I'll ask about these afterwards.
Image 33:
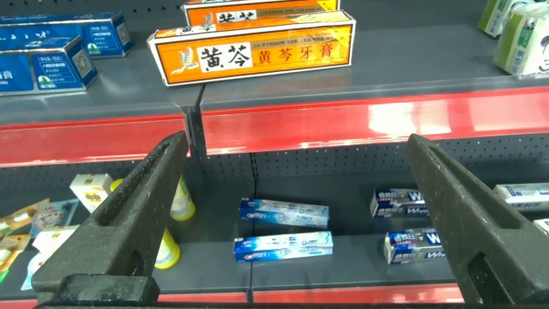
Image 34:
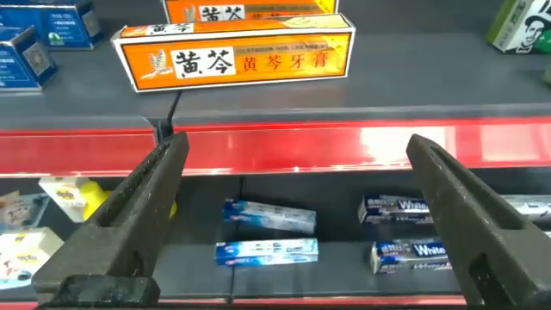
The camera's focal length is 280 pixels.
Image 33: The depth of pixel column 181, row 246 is 598 mm.
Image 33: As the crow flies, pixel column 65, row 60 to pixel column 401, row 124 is 360 mm.
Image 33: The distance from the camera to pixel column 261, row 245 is 550 mm.
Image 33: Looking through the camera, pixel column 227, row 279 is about 542 mm away.
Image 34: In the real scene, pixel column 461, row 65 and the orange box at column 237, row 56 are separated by 222 mm, point to point.
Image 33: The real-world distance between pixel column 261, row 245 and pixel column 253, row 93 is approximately 364 mm.
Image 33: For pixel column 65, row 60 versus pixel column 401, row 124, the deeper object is pixel column 65, row 60.
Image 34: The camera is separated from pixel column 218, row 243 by 579 mm.
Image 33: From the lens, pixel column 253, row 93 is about 273 mm away.
